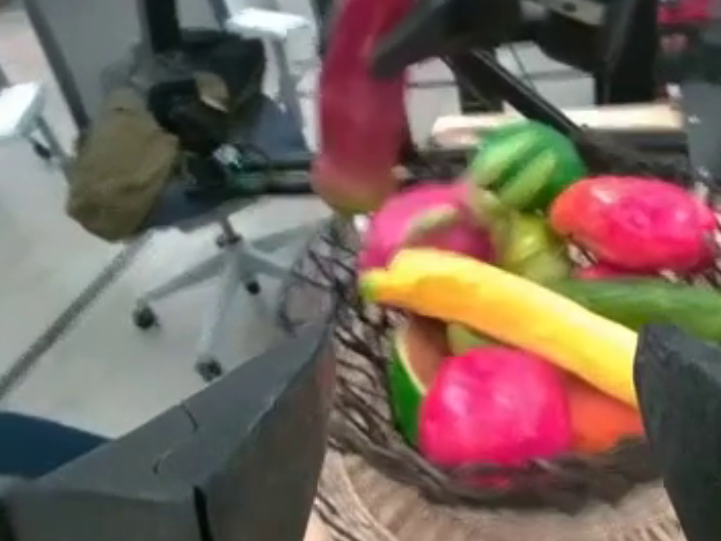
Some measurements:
Question: Pixel column 349, row 152 and pixel column 691, row 455: which is further from the camera?
A) pixel column 691, row 455
B) pixel column 349, row 152
Answer: B

Question: Which is nearer to the camera, would you say: pixel column 54, row 263 or pixel column 298, row 189?
A) pixel column 298, row 189
B) pixel column 54, row 263
Answer: A

Question: How do pixel column 709, row 404 and pixel column 136, row 287 compare, which is closer to the camera?
A) pixel column 136, row 287
B) pixel column 709, row 404
Answer: B

Question: What's the depth to pixel column 613, row 400?
A) 35 cm
B) 58 cm
C) 166 cm
D) 98 cm
Answer: A

Question: What's the spatial distance between pixel column 709, row 404 and pixel column 349, row 152?
A) 206 cm
B) 50 cm
C) 25 cm
D) 102 cm
Answer: C

